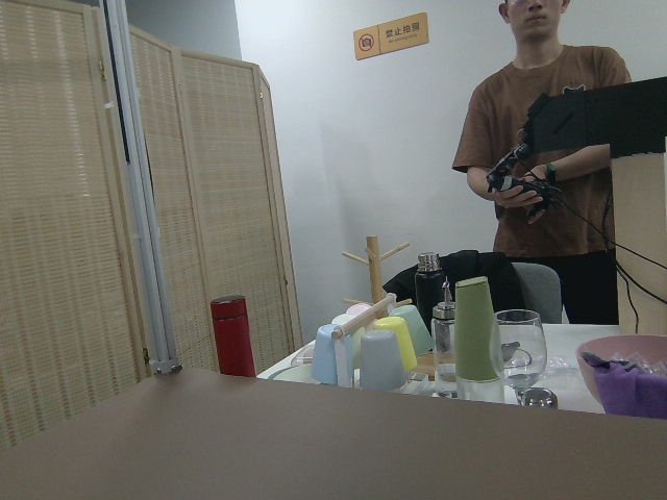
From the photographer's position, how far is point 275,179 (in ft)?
6.793

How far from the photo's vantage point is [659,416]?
0.628 meters

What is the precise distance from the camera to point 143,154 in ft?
2.734

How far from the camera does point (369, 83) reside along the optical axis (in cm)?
260.5

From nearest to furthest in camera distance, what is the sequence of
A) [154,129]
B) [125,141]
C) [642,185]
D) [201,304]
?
[125,141] → [642,185] → [154,129] → [201,304]

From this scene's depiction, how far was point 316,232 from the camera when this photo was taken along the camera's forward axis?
9.447 feet

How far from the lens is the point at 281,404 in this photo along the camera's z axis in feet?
2.245

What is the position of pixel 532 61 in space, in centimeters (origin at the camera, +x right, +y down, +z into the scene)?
(60.4, -58.4, 147.8)

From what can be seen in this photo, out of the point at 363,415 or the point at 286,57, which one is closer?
the point at 363,415

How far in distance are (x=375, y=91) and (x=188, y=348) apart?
1700mm

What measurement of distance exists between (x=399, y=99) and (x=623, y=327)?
180.1 cm

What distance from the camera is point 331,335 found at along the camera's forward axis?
2.516 ft

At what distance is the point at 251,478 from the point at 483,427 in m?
0.266

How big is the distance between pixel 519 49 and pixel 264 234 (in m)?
1.129

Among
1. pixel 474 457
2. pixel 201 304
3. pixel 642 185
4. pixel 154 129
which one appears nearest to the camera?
pixel 474 457

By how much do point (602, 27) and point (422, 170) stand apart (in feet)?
3.306

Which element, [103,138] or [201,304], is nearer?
[103,138]

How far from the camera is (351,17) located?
2586mm

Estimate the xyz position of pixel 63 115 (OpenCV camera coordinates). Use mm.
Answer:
(-684, -348, 1219)

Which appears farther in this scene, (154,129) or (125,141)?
(154,129)

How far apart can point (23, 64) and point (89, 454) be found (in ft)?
3.238

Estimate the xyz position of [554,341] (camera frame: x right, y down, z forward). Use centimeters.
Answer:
(50.2, 20.1, 110.2)

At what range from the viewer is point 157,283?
0.845m
